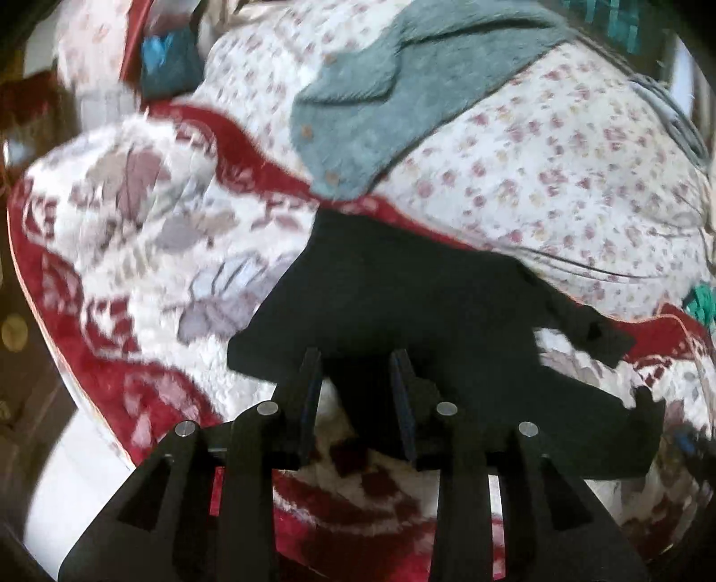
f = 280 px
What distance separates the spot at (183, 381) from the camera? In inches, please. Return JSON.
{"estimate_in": 6.4}
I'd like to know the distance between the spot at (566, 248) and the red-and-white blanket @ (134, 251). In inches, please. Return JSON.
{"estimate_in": 27.3}
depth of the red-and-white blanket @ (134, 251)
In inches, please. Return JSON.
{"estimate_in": 10.6}
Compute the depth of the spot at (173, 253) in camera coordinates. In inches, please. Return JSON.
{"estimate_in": 10.8}
